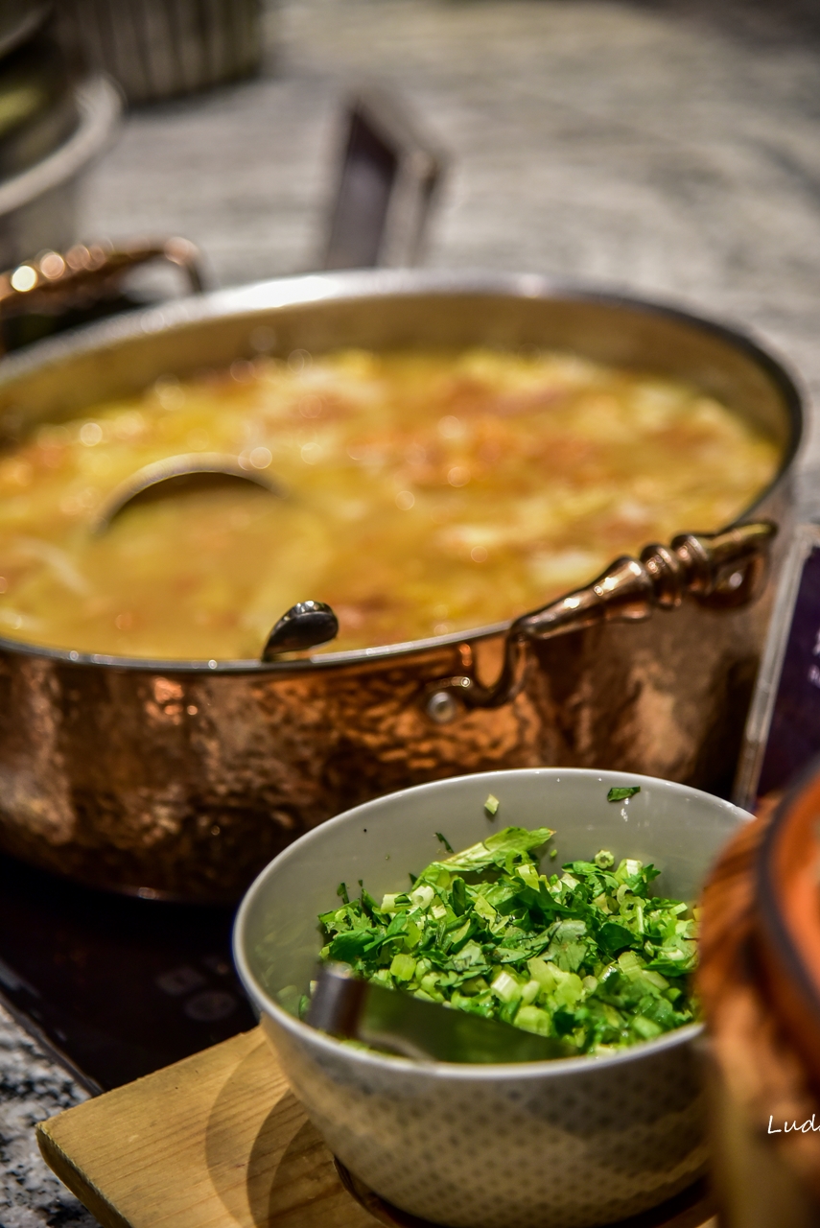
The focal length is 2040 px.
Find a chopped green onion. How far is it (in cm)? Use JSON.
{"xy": [530, 943], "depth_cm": 51.7}
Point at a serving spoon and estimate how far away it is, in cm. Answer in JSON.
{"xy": [214, 472], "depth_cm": 82.8}
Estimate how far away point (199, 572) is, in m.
0.787
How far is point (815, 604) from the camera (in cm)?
63.2
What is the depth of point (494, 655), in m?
0.609
